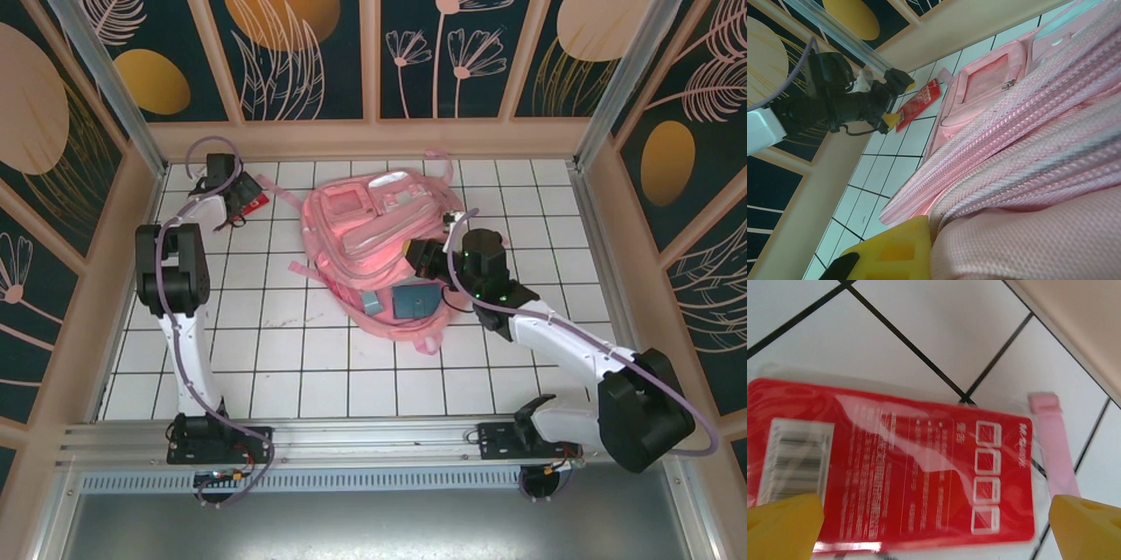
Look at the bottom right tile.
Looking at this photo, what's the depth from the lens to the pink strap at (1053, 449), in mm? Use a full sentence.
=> The pink strap at (1053, 449) is at a depth of 165mm.
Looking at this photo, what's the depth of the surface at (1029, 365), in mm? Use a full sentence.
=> The surface at (1029, 365) is at a depth of 172mm.
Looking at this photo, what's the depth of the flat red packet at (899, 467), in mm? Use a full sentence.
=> The flat red packet at (899, 467) is at a depth of 118mm.
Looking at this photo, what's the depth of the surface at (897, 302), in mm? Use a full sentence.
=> The surface at (897, 302) is at a depth of 145mm.
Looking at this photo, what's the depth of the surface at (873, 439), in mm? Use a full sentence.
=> The surface at (873, 439) is at a depth of 115mm.
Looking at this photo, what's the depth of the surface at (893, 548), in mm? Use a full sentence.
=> The surface at (893, 548) is at a depth of 116mm.
